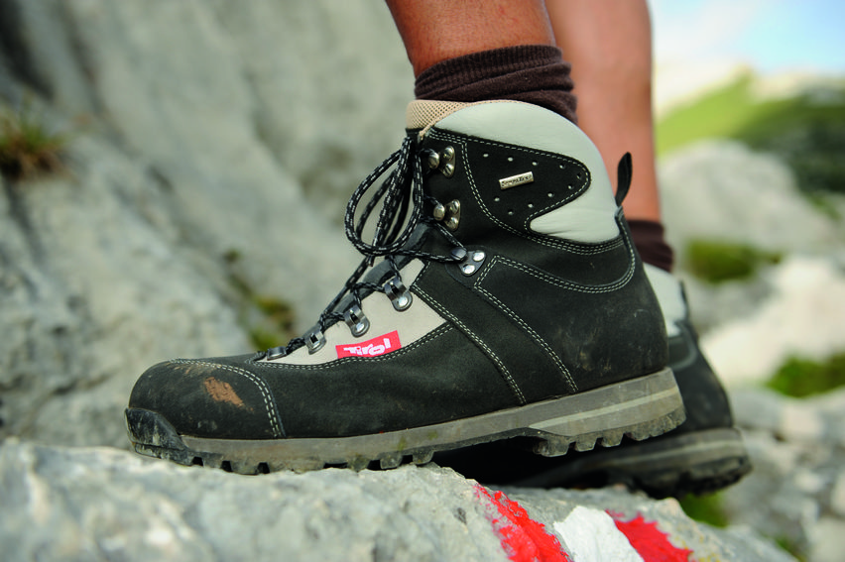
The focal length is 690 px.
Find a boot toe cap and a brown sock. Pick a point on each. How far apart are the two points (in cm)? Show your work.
Boot toe cap: pixel (208, 400), depth ≈ 35.2 cm
Brown sock: pixel (503, 78), depth ≈ 36.3 cm
Difference across the image ≈ 22.5 cm
Depth difference = 36.3 − 35.2 = 1.1 cm
Straight-line distance = √(difference across the image² + depth difference²) = √(22.5² + 1.1²) = 22.5 cm
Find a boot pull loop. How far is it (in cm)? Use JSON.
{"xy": [623, 177], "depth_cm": 41.6}
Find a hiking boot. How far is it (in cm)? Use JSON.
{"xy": [447, 316], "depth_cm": 37.8}
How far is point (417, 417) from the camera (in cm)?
36.6
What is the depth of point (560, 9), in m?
0.504
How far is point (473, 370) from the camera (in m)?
0.373
